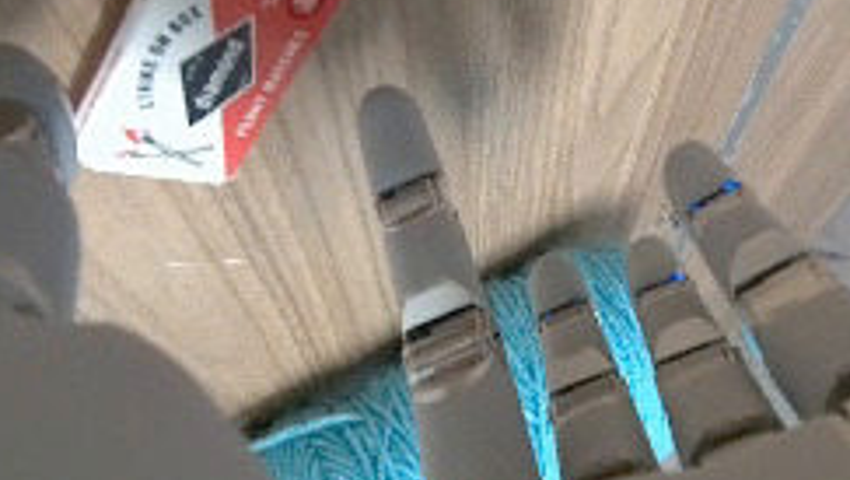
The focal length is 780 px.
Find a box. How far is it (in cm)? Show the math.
Location: (215, 33)
Edges: (109, 4), (284, 91)
Span in the image = √((284 − 109)² + (91 − 4)²) = 195 px
True span ≈ 3.6 cm
Distance = focal length × true span ÷ span in the image = 780 × 3.6 ÷ 195 = 14.4 cm
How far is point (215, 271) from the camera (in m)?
0.22
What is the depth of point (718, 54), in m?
0.31
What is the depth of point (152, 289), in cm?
21.1
